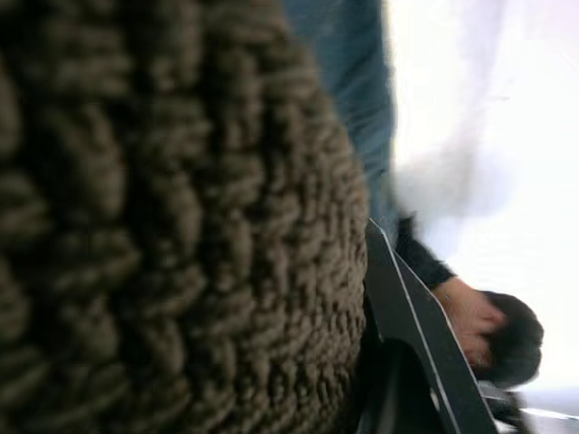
**point (389,417) vs point (61,34), which is further away**
point (389,417)

**How far off is point (328,393) from whoever took this picture?**
5.9 cm

**Estimate the distance between the camera and point (404,308).**
6.5 cm

**How far is point (358,307) from me, looking through this camera?**
6.4 cm

**Give me the depth of point (140,164).**
4.1 cm

**Checking: how far is point (368,91) from my camera right now?**
30.4 cm

**From point (389,417), how far is point (404,308)?**
1.7 cm

